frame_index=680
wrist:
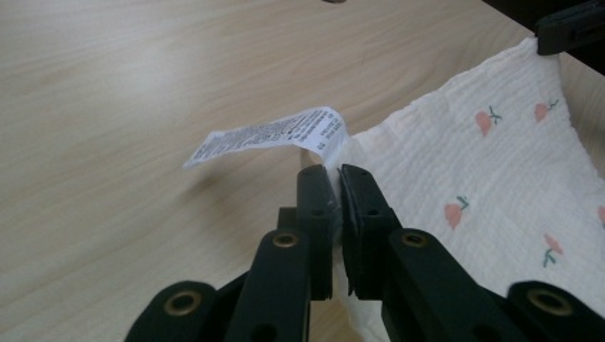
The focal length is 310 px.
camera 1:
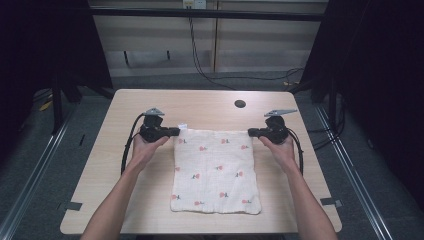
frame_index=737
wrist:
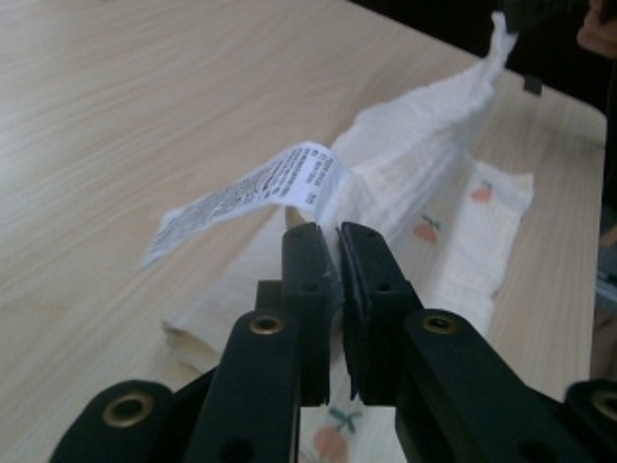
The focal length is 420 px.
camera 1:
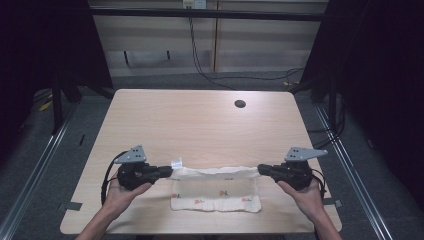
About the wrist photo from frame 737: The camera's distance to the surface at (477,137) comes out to 38 cm.
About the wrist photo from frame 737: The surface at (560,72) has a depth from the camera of 53 cm.
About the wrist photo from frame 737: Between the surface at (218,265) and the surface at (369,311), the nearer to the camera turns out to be the surface at (369,311).
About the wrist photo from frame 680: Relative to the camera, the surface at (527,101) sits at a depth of 24 cm.
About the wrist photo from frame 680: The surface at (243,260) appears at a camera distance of 16 cm.
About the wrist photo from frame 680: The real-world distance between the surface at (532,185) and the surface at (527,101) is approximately 6 cm.
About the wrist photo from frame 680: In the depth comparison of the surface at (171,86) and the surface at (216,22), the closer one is the surface at (171,86).
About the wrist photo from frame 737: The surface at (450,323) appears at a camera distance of 7 cm.
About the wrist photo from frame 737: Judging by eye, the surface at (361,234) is 10 cm from the camera.
